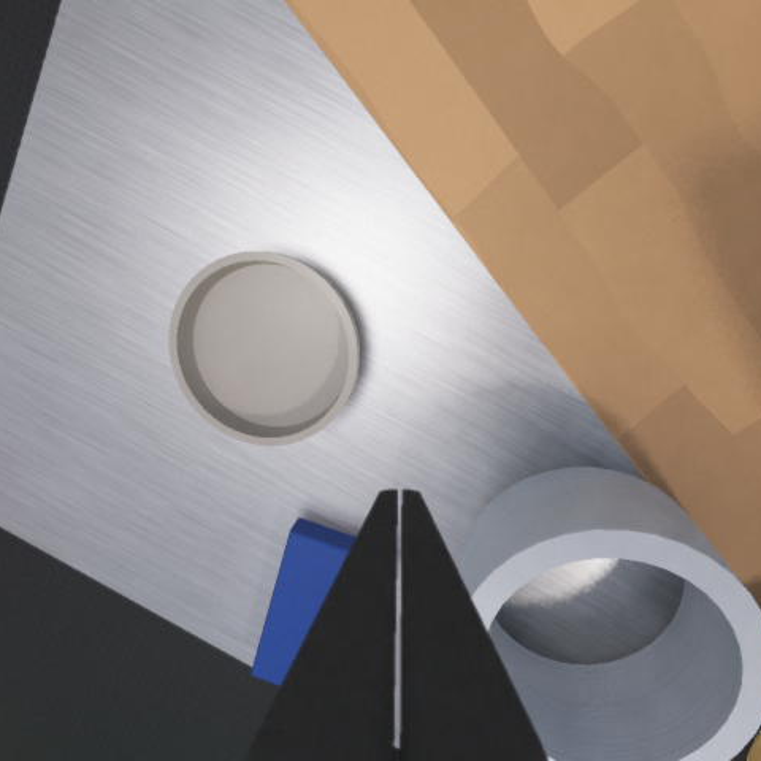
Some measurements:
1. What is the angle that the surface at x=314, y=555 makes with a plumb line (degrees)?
90°
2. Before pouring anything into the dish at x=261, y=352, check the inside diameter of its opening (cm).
7 cm
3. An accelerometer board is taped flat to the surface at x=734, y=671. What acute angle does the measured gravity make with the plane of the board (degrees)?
1°
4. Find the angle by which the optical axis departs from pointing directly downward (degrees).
16°
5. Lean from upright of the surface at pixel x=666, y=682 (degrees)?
0°
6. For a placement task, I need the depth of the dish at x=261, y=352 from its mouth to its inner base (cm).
1 cm
